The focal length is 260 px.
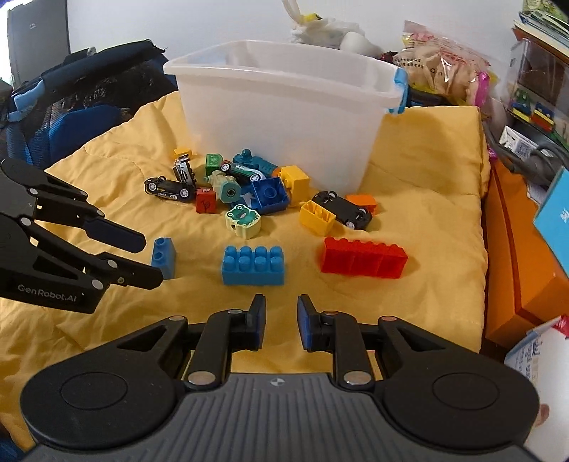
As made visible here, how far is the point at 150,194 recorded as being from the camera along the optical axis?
265 millimetres

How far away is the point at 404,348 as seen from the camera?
66 millimetres

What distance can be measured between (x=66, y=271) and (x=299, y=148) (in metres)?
0.24

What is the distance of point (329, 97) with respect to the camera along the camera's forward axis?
21.0 centimetres

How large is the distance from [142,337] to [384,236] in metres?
0.24

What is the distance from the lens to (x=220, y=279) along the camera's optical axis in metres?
0.21

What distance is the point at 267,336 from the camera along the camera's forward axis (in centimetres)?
18.1

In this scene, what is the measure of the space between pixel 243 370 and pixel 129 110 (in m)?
0.97

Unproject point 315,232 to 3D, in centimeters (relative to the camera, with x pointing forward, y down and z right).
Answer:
(25.4, -0.6, 3.3)

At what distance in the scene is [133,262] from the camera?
0.16 metres

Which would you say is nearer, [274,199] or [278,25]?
[274,199]

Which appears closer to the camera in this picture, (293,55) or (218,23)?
(293,55)

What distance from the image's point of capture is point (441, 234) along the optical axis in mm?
258

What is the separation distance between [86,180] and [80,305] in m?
0.28

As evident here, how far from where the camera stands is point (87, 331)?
0.16 meters

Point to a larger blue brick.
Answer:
[253, 266]

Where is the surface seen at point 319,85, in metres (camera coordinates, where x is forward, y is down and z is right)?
(0.197, -0.131, 0.032)
